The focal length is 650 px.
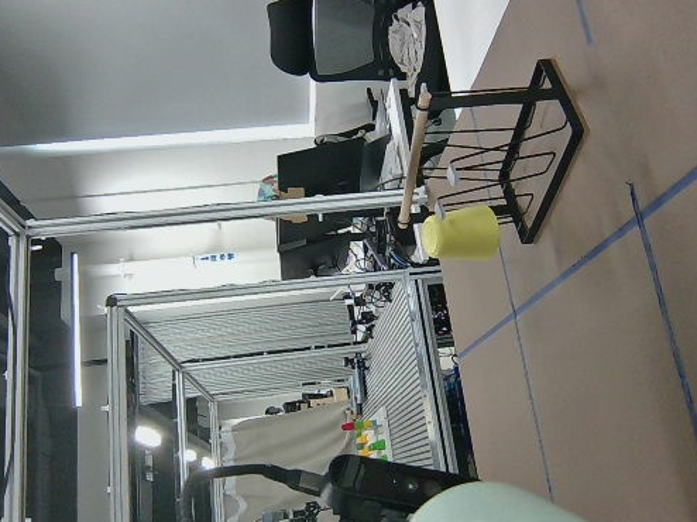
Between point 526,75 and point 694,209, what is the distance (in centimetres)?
39.1

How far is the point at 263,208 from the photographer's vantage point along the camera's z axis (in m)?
1.454

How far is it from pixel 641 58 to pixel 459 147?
59.3cm

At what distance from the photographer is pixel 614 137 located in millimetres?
687

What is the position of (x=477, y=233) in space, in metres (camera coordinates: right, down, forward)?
(0.169, -0.036, 0.855)

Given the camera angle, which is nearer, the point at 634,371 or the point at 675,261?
the point at 675,261

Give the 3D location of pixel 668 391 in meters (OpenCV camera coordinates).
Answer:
(0.311, 0.127, 0.635)

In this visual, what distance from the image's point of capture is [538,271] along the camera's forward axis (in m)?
0.922

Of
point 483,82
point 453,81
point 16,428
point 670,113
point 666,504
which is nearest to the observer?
point 670,113

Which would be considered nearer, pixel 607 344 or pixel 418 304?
pixel 607 344

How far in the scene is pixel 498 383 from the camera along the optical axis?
1.153m

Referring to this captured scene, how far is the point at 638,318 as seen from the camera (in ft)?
2.222

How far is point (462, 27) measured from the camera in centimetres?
150.8

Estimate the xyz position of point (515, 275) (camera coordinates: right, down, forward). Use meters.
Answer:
(0.259, 0.023, 1.012)

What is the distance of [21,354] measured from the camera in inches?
51.98

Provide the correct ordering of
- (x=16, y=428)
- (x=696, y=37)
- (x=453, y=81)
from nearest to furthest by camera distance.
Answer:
1. (x=696, y=37)
2. (x=16, y=428)
3. (x=453, y=81)

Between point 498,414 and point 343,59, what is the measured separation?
260.5cm

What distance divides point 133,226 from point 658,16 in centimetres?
113.4

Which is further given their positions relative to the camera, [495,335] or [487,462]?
[487,462]

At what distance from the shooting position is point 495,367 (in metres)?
1.152

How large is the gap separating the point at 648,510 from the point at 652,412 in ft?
0.371

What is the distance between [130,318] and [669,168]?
1.899 metres

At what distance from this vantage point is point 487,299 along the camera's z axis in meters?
1.170
